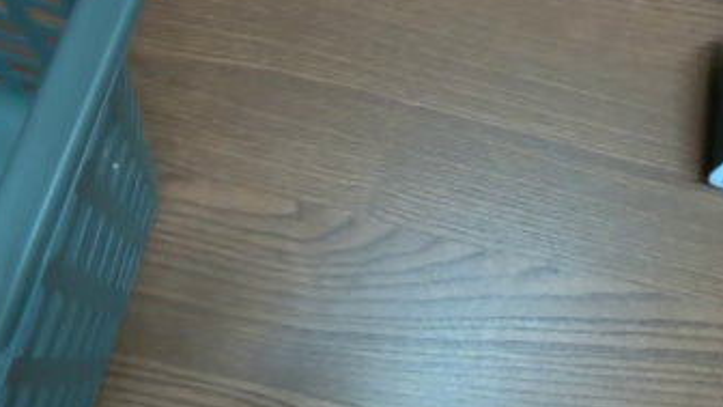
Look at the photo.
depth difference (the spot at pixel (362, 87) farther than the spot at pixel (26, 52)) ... 105 mm
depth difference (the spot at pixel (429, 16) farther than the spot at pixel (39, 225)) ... 329 mm
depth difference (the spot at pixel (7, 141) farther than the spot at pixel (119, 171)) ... 140 mm
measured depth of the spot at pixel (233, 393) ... 445 mm
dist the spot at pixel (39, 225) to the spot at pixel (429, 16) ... 383 mm
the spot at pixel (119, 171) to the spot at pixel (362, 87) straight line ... 220 mm
